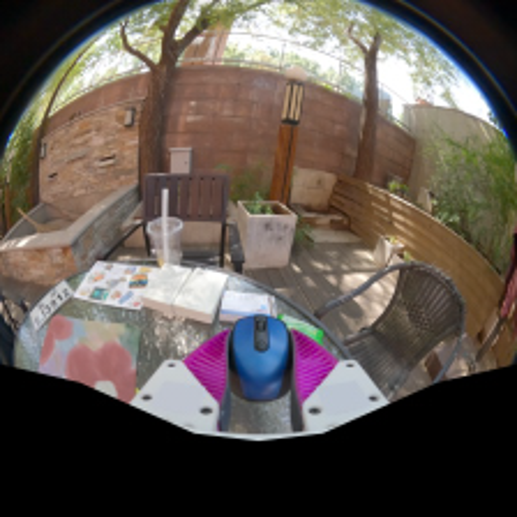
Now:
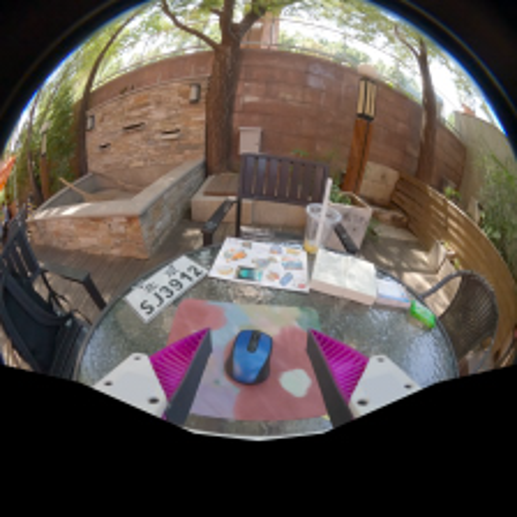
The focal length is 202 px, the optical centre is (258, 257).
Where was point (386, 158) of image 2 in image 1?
[322, 162]
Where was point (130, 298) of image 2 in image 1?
[32, 314]
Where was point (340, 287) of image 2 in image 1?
[166, 303]
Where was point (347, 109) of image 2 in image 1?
[279, 118]
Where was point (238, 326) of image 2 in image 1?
[78, 338]
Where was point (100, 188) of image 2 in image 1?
[49, 218]
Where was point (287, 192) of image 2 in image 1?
[189, 209]
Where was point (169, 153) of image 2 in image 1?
[106, 180]
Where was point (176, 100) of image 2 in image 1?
[113, 125]
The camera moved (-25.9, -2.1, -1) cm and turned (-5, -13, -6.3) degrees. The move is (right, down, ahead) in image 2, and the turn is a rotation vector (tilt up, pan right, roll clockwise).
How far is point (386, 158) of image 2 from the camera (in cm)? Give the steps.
Match in image 1: (322, 162)
Lens distortion: too large to triangulate
Depth ≈ 271.1 cm
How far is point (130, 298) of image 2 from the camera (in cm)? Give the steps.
Match in image 1: (32, 314)
Lens distortion: too large to triangulate
Depth ≈ 33.4 cm
